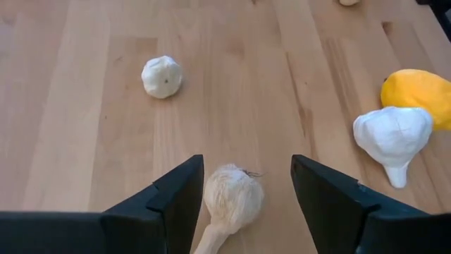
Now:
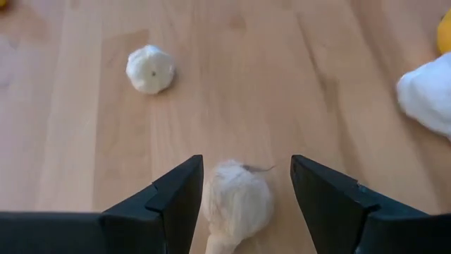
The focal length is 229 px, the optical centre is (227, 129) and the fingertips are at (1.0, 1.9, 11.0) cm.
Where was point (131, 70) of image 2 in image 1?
[147, 75]
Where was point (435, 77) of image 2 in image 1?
[380, 123]
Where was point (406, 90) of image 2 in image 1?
[360, 129]
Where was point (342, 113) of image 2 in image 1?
[313, 139]
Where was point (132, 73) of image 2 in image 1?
[148, 78]
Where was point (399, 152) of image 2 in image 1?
[351, 172]
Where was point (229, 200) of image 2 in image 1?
[235, 195]
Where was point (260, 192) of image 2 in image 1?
[258, 192]
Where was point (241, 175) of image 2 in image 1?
[244, 177]
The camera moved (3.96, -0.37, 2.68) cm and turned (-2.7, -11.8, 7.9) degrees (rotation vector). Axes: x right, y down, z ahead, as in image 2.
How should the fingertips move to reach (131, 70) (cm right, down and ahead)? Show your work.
In image 1: (147, 75)
Lens distortion: small
With the camera's turn undone = (147, 75) rotated by (2.7, 11.8, -7.9) degrees = (189, 75)
Parallax in x = 189 − 131 = 58 px
Pixels from centre = 189 − 227 = -38 px
Depth = (focal length × move right − pixels from centre × move ahead) / parallax = (229 × 3.96 − (-38) × 2.68) / 58 = (906.84 − (-101.84)) / 58 = 1008.68 / 58 = 17.4 cm
Right of the camera = (x − centre x) × depth / focal length = (131 − 227) × 17.4 / 229 = -7.3 cm
Down from the camera = (y − centre y) × depth / focal length = (70 − 129) × 17.4 / 229 = -4.5 cm
Offset = (right, down, depth) − fingertips = (-7.3, -4.5, 17.4) − (1.0, 1.9, 11.0) = (-8.3, -6.4, 6.4) cm
Would the fingertips close on that exact spot? no
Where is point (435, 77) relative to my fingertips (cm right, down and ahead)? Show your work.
In image 1: (380, 123)
Lens distortion: small
With the camera's turn undone = (380, 123) rotated by (2.7, 11.8, -7.9) degrees = (458, 81)
Parallax in x = 458 − 435 = 23 px
Pixels from centre = 458 − 227 = 231 px
Depth = (focal length × move right − pixels from centre × move ahead) / parallax = (229 × 3.96 − 231 × 2.68) / 23 = (906.84 − 619.08) / 23 = 287.76 / 23 = 12.5 cm
Right of the camera ≈ 11.5 cm
Down from the camera ≈ -2.8 cm
Offset = (right, down, depth) − fingertips = (11.5, -2.8, 12.5) − (1.0, 1.9, 11.0) = (10.5, -4.7, 1.5) cm
Would the fingertips close on that exact spot? no
